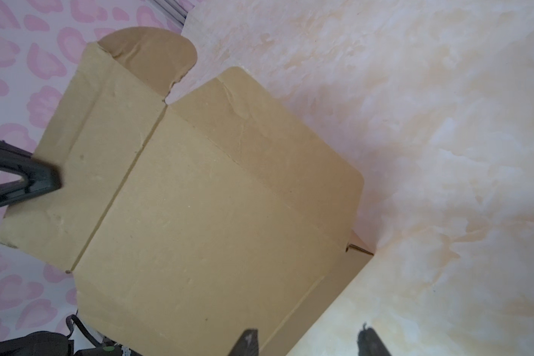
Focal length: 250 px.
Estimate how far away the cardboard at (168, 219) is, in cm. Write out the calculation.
Actual size ≈ 21.1 cm
Opposite edges: (82, 318), (275, 99)
Size in pixels = √((275 − 82)² + (318 − 99)²) = 292 px
Distance = focal length × actual size / size in pixels = 250 × 21.1 / 292 = 18.1 cm
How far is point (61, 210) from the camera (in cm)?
17.4
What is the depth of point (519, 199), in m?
0.172
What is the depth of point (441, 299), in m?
0.184
